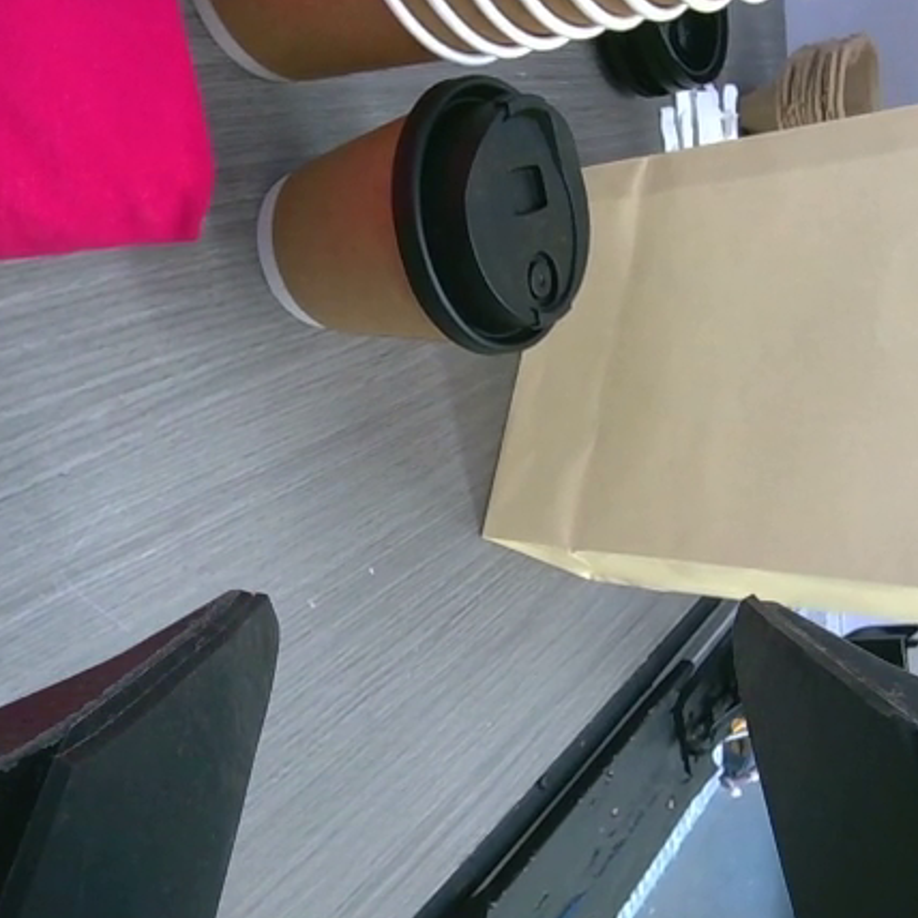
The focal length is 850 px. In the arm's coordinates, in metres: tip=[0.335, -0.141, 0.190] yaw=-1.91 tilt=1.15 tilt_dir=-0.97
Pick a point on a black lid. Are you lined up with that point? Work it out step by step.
Black lid: pixel (492, 219)
Spot straight below the gripper: (44, 547)
Gap right in the image ≈ 0.088 m
Gap up in the image ≈ 0.100 m
Image right, in the arm's axes = (cos(yaw), sin(yaw)) = (cos(-1.91), sin(-1.91)) = (-0.333, -0.943)
Image up, in the arm's axes = (-sin(yaw), cos(yaw)) = (0.943, -0.333)
Move = gap right × image right + gap up × image up = 0.088 × (-0.333, -0.943) + 0.100 × (0.943, -0.333) = (0.065, -0.116) m
Goal = tip + move = (0.335, -0.141) + (0.065, -0.116) = (0.400, -0.257) m
Distance to move = √(0.065² + (-0.116)²) = 0.133 m
Lined up (within 0.02 m)? 0.133 ≥ 0.02, so no
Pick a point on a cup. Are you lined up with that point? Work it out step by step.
Cup: pixel (440, 230)
Spot straight below the gripper: (44, 547)
Gap right in the image ≈ 0.073 m
Gap up in the image ≈ 0.095 m
Image right, in the arm's axes = (cos(yaw), sin(yaw)) = (cos(-1.91), sin(-1.91)) = (-0.333, -0.943)
Image up, in the arm's axes = (-sin(yaw), cos(yaw)) = (0.943, -0.333)
Move = gap right × image right + gap up × image up = 0.073 × (-0.333, -0.943) + 0.095 × (0.943, -0.333) = (0.065, -0.100) m
Goal = tip + move = (0.335, -0.141) + (0.065, -0.100) = (0.400, -0.241) m
Distance to move = √(0.065² + (-0.100)²) = 0.119 m
Lined up (within 0.02 m)? 0.119 ≥ 0.02, so no
